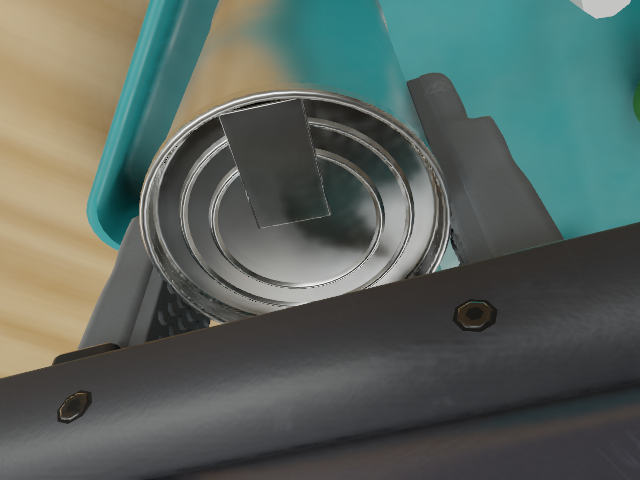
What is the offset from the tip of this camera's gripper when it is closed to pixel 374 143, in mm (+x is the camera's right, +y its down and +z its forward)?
(11, 10, -58)

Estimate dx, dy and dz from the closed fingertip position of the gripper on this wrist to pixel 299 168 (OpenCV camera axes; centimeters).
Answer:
(-0.2, 1.4, -5.7)

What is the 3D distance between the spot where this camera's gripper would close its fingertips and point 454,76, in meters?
0.221

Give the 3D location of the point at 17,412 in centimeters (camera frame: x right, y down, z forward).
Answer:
(-4.0, 2.3, 7.3)

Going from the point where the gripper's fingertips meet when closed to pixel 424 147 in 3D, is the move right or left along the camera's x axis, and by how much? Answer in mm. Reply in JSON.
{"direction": "right", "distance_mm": 19}

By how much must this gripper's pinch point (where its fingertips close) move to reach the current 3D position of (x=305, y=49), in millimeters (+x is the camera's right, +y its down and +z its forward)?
(-1, -8, -52)

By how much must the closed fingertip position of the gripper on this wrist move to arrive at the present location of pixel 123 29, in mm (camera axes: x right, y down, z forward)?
(-114, -97, 174)

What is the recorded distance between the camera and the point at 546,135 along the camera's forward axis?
370mm

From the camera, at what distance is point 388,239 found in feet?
0.358

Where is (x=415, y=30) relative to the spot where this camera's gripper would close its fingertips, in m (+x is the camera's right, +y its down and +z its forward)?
(0.058, -0.096, 0.172)

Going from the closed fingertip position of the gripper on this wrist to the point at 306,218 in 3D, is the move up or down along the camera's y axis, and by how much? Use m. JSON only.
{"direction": "down", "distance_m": 0.023}

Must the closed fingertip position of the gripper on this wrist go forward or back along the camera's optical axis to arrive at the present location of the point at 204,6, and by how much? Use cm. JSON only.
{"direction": "forward", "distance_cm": 16.1}

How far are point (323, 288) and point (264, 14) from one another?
0.061 m

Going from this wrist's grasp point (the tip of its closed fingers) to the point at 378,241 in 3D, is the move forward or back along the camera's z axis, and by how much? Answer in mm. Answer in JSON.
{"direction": "back", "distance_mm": 45}

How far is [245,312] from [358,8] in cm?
7.8

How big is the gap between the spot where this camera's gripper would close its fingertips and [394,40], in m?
0.203

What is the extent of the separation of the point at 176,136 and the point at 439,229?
0.051 meters

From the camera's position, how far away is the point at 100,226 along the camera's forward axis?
34.1 centimetres

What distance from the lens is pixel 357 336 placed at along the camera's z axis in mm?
64

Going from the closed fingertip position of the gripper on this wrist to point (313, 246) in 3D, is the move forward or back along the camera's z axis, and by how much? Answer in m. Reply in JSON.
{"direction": "back", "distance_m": 0.044}
